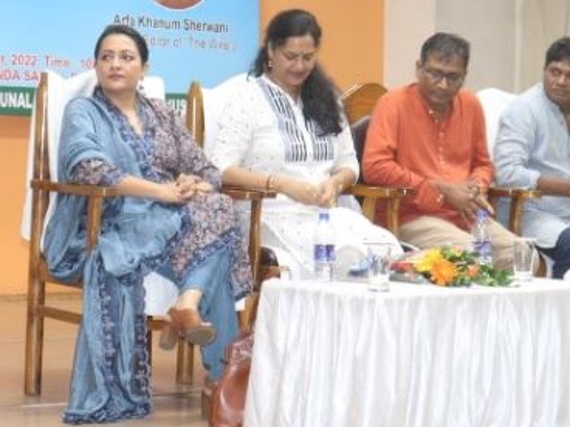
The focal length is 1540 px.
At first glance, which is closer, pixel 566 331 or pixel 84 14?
pixel 566 331

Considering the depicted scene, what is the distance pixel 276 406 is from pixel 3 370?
139cm

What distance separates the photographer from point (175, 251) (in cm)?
426

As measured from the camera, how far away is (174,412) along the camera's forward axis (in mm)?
4399

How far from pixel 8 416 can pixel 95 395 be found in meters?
0.25

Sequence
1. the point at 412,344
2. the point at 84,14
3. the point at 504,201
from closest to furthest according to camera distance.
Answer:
the point at 412,344, the point at 504,201, the point at 84,14

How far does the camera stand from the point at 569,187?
5.26 metres

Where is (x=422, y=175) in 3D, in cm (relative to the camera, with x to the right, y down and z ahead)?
(43, -12, 500)

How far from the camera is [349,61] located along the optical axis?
28.9ft

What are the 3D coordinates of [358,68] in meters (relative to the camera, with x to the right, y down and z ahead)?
(0.41, -0.82, 8.85)

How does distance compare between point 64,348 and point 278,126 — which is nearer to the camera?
point 278,126

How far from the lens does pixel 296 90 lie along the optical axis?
15.8 feet

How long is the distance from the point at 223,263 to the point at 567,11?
17.4 ft

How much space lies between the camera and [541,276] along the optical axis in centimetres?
513

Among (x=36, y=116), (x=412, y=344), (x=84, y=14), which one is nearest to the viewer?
(x=412, y=344)

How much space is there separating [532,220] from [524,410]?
1.34 m

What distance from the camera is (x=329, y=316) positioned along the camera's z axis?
3.79m

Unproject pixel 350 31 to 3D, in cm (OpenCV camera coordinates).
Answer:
(37, -103, 878)

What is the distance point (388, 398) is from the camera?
12.3 ft

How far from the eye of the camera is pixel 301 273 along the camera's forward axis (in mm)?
4531

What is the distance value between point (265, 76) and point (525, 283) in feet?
3.69

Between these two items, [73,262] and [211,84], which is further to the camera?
[211,84]

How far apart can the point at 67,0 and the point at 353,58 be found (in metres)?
2.06
